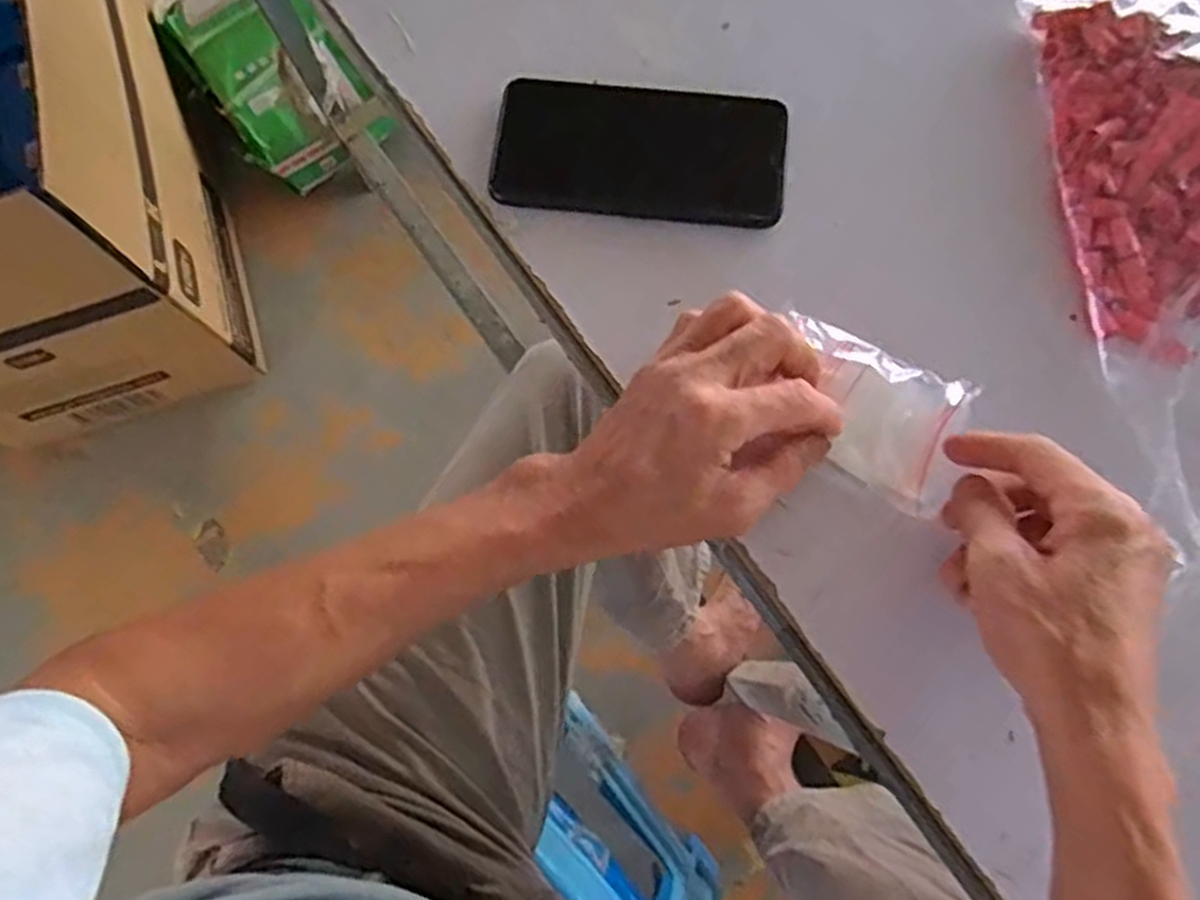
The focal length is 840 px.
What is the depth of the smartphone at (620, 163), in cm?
45.3
